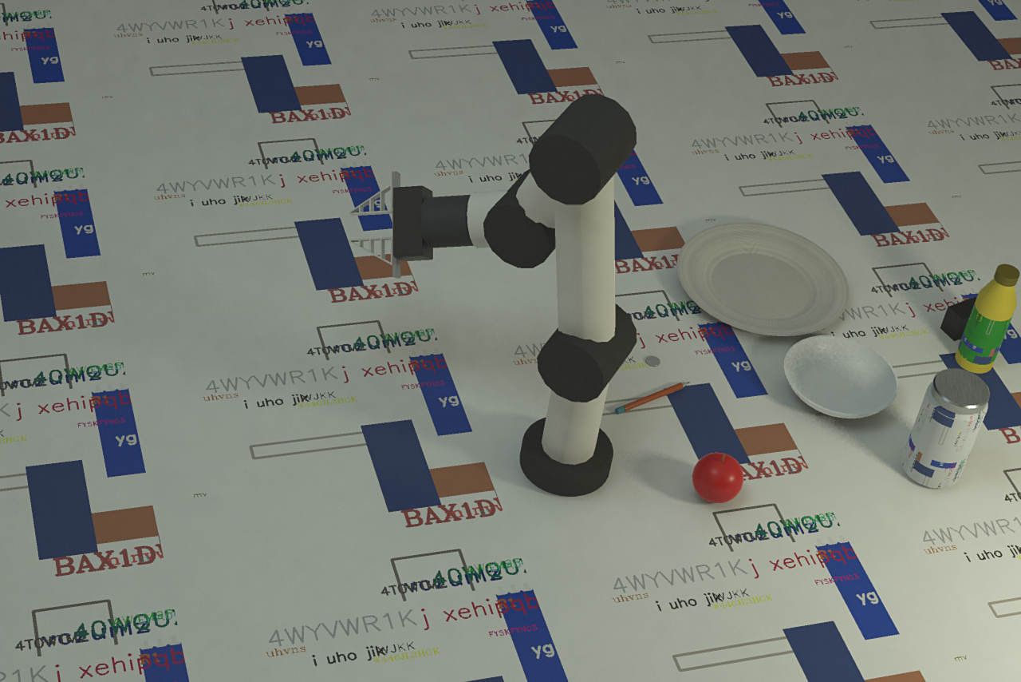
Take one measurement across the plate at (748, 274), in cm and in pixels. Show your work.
True size ≈ 23.6 cm
Opposite edges: (679, 255), (847, 303)
Size in pixels = √((847 - 679)² + (303 - 255)²) = 175 px
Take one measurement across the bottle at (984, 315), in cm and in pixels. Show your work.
True size ≈ 5.1 cm
Opposite edges: (971, 310), (1008, 325)
Size in pixels = √((1008 - 971)² + (325 - 310)²) = 40 px
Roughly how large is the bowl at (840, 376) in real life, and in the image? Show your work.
True size ≈ 14.8 cm
Opposite edges: (785, 358), (896, 395)
Size in pixels = √((896 - 785)² + (395 - 358)²) = 117 px
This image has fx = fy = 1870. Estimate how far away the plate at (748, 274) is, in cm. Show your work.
Depth = focal length × true size / size in pixels = 1870 × 23.6 / 175 = 252.2 cm
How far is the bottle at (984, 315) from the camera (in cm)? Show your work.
Depth = focal length × true size / size in pixels = 1870 × 5.1 / 40 = 238.4 cm
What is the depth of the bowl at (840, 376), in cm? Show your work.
Depth = focal length × true size / size in pixels = 1870 × 14.8 / 117 = 236.5 cm
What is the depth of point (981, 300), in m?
2.426
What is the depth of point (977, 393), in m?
2.239
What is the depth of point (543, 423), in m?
2.268
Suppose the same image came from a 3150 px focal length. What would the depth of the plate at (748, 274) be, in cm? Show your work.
Depth = focal length × true size / size in pixels = 3150 × 23.6 / 175 = 424.8 cm
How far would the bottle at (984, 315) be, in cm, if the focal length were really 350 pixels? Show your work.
Depth = focal length × true size / size in pixels = 350 × 5.1 / 40 = 44.6 cm
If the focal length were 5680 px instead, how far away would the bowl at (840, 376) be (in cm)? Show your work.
Depth = focal length × true size / size in pixels = 5680 × 14.8 / 117 = 718.5 cm
